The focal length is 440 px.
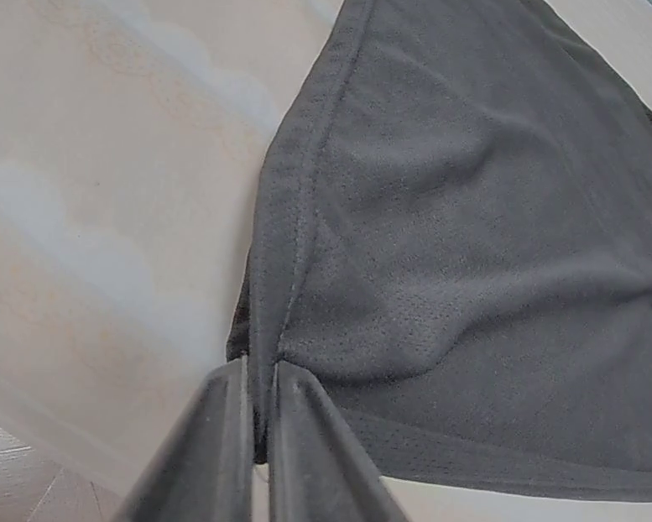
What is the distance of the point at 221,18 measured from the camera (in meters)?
0.148

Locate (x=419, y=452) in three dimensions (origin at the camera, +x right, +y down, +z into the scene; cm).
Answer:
(2.9, 5.9, 13.5)

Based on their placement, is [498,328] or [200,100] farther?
[498,328]

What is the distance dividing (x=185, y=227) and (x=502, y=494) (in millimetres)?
143

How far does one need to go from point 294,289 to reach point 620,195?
0.873ft

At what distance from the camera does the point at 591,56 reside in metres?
0.336

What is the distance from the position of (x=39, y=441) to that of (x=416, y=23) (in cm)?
25.0

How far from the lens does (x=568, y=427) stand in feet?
0.564

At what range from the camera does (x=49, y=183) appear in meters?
0.101

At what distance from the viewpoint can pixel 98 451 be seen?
0.377 ft

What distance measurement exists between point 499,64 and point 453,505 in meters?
0.240

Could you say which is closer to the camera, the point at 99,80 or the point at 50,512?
the point at 99,80

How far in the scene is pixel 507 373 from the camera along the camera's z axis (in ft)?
0.532

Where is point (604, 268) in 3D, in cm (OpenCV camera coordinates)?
(14.7, 1.0, 21.8)

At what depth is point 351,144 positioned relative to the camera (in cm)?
15.3

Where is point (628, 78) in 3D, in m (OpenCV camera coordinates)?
(0.382, -0.199, 0.455)

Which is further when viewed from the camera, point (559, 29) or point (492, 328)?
point (559, 29)

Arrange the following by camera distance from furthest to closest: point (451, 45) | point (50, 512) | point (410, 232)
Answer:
1. point (50, 512)
2. point (451, 45)
3. point (410, 232)

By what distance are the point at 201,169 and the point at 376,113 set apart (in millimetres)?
79

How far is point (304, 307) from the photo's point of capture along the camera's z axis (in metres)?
0.122

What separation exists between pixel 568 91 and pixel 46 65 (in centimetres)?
33.5

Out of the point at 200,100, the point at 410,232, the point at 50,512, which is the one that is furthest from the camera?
the point at 50,512

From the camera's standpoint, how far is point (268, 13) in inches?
6.37
